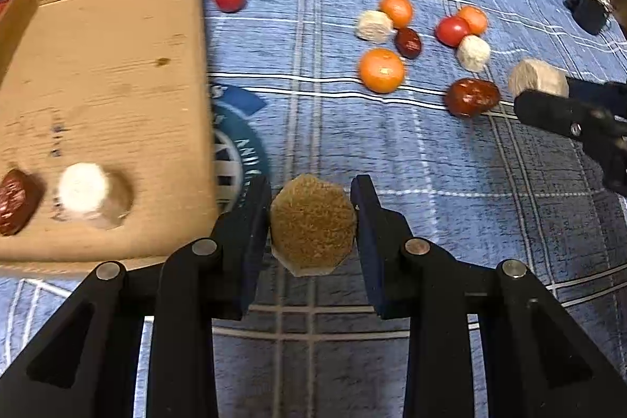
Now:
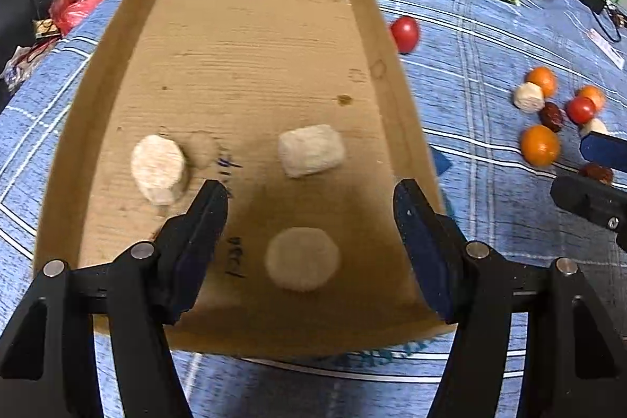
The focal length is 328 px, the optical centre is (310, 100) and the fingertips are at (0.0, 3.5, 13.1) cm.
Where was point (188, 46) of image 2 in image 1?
[48, 45]
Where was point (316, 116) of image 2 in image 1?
[136, 79]
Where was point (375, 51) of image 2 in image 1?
[191, 15]
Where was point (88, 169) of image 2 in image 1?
out of view
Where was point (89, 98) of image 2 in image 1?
out of view
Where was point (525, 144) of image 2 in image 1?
[363, 72]
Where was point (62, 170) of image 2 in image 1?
out of view
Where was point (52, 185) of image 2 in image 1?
out of view
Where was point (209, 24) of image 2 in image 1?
[67, 24]
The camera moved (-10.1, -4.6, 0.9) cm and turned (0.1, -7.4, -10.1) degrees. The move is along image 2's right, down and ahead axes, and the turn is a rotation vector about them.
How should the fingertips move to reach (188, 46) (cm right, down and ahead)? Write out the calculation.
Match in image 1: (48, 45)
Lens distortion: too large to triangulate
Depth by eye ≈ 24.8 cm
Right of the camera ≈ -9.8 cm
Down from the camera ≈ -4.3 cm
From the fingertips = (right, down, depth) - fingertips = (-9.8, -4.3, 24.8) - (0.0, 3.5, 13.1) = (-9.8, -7.8, 11.7) cm
If I closed now, would that point be between the fingertips? no
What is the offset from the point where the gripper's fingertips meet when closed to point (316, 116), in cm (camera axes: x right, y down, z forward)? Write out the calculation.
Match in image 1: (136, 79)
Lens distortion: too large to triangulate
Depth by eye ≈ 22.2 cm
Right of the camera = (x - centre x) × depth / focal length = (316 - 310) × 22.2 / 328 = 0.4 cm
Down from the camera = (y - centre y) × depth / focal length = (116 - 100) × 22.2 / 328 = 1.1 cm
From the fingertips = (right, down, depth) - fingertips = (0.4, 1.1, 22.2) - (0.0, 3.5, 13.1) = (0.4, -2.4, 9.1) cm
If I closed now, would that point be between the fingertips? no
